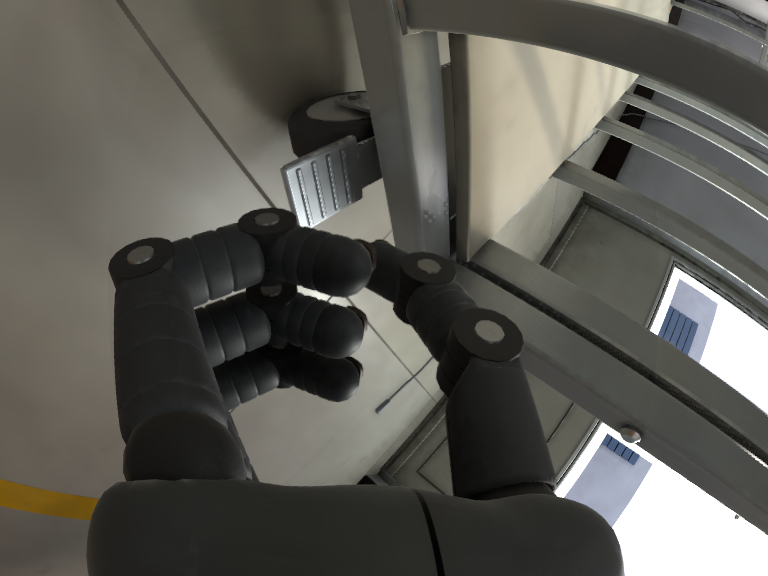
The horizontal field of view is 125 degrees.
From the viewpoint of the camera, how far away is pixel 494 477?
0.197 ft

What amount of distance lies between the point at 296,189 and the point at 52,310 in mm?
201

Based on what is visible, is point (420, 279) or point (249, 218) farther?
point (420, 279)

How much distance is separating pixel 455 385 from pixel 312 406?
0.45 metres

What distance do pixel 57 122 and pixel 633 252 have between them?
1.44m

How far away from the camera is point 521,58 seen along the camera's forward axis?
14.6 cm

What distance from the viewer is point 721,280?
87.4cm

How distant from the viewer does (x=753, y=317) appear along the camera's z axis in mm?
771

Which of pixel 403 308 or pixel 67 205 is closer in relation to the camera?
pixel 403 308

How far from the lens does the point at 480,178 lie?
0.17 metres

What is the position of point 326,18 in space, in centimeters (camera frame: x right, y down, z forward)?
(-4.5, -21.0, 21.5)

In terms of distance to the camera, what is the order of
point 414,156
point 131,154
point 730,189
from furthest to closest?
point 730,189, point 131,154, point 414,156

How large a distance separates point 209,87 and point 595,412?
1.012 feet

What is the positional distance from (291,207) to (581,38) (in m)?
0.14

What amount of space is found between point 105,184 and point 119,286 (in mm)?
174

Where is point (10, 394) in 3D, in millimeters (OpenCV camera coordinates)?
(-290, 83, 151)

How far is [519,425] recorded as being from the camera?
68 mm

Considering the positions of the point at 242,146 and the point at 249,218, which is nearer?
the point at 249,218

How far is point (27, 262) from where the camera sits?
14.2 cm

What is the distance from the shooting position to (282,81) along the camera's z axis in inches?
8.82

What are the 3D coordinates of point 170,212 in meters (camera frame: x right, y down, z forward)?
(-0.152, -0.054, 0.214)

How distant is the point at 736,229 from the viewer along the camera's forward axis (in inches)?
33.08

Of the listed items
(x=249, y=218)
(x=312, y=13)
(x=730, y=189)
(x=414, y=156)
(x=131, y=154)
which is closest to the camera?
(x=249, y=218)
